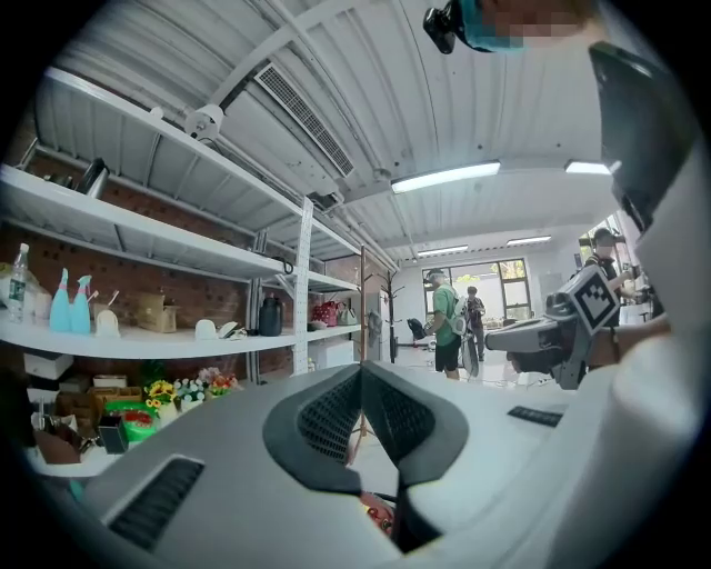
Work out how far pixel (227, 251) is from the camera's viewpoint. 0.61 metres
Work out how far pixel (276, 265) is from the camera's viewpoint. 0.85 metres
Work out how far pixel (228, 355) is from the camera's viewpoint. 1.06 metres
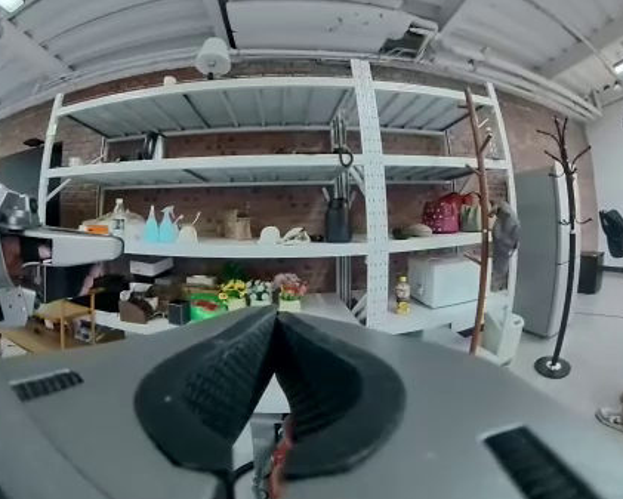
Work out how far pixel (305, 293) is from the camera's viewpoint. 1.63 metres
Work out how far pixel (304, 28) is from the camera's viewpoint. 1.12 metres
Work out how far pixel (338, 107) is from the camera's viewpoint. 1.22 metres
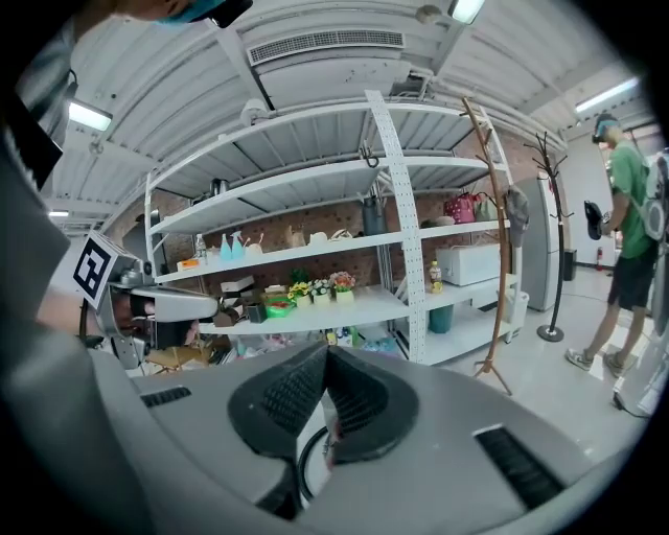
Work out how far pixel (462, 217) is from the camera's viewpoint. 0.88 metres
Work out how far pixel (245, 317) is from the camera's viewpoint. 1.00 metres
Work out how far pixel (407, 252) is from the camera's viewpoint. 0.80 metres
